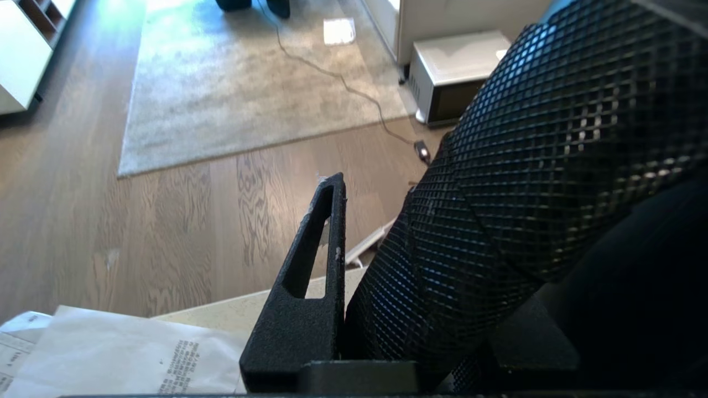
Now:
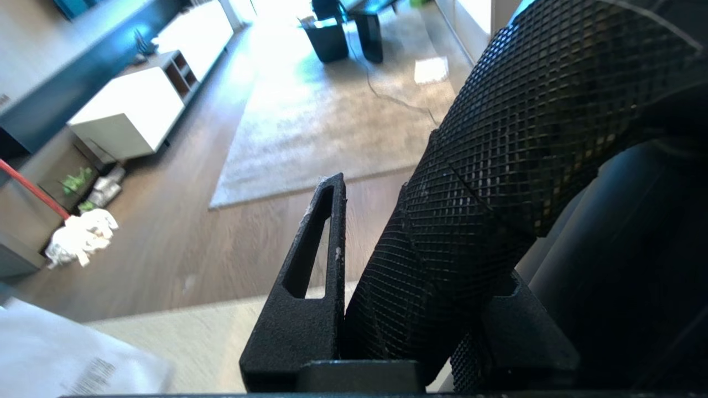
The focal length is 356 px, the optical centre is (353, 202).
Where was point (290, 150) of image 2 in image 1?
[202, 112]
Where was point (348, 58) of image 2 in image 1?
[252, 9]
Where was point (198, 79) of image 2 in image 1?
[64, 16]
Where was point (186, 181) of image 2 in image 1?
[79, 144]
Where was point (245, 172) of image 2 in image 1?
[153, 135]
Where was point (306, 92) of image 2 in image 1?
[208, 45]
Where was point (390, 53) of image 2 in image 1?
[296, 8]
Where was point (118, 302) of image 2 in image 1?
[24, 285]
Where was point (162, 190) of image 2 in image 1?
[48, 156]
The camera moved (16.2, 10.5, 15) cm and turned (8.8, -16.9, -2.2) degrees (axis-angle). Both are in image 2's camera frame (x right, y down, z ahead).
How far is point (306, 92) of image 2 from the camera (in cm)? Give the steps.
In image 1: (208, 45)
Lens distortion: small
With the camera's turn undone = (208, 45) rotated by (-8.8, 16.9, 2.2) degrees = (329, 112)
Parallax in x = 329 − 306 = 23 px
Pixels from centre = 329 − 353 = -24 px
Depth = (focal length × move right − pixels from centre × move ahead) / parallax = (356 × 16.2 − (-24) × 15) / 23 = (5767.2 − (-360)) / 23 = 6127.2 / 23 = 266.4 cm
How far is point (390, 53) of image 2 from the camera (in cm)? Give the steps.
In image 1: (296, 8)
Lens distortion: small
With the camera's turn undone = (296, 8) rotated by (-8.8, 16.9, 2.2) degrees = (408, 74)
Parallax in y = 74 − 53 = 21 px
Pixels from centre = 74 − 202 = -128 px
Depth = (focal length × move down − pixels from centre × move ahead) / parallax = (356 × 10.5 − (-128) × 15) / 21 = (3738 − (-1920)) / 21 = 5658 / 21 = 269.4 cm
